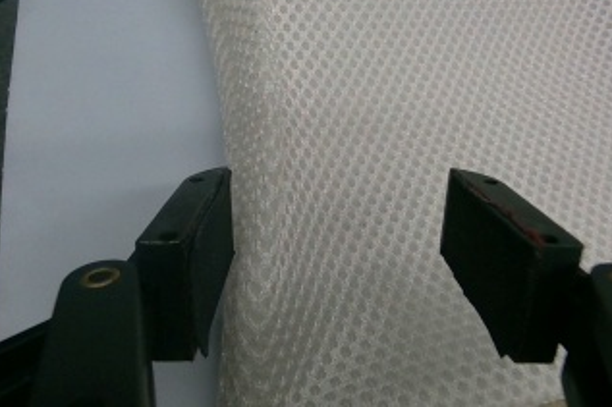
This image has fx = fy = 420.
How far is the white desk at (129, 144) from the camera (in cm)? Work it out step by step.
Physical size ≈ 6.8 cm
Opposite edges: (6, 138), (220, 149)
Apparent size = √((220 − 6)² + (149 − 138)²) = 214 px
Depth = focal length × physical size / apparent size = 420 × 6.8 / 214 = 13.3 cm
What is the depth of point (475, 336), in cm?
10.7
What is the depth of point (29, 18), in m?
0.151
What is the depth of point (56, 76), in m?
0.143
